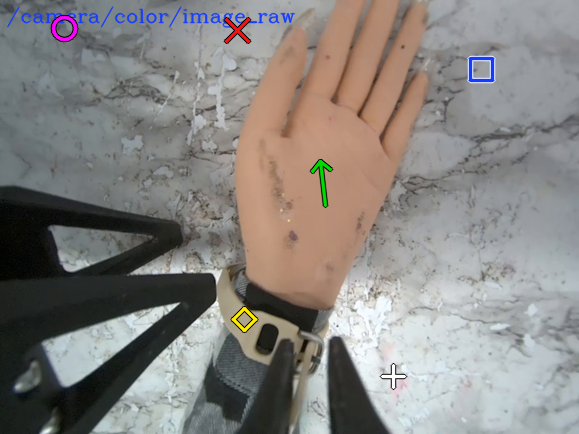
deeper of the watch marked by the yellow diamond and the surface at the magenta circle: the surface at the magenta circle
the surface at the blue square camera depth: 5.5 inches
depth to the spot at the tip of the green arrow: 4.7 inches
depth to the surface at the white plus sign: 6.2 inches
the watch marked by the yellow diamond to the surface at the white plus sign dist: 4.5 inches
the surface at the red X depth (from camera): 6.1 inches
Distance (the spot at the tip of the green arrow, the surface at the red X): 4.1 inches
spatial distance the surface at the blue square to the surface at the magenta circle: 10.6 inches
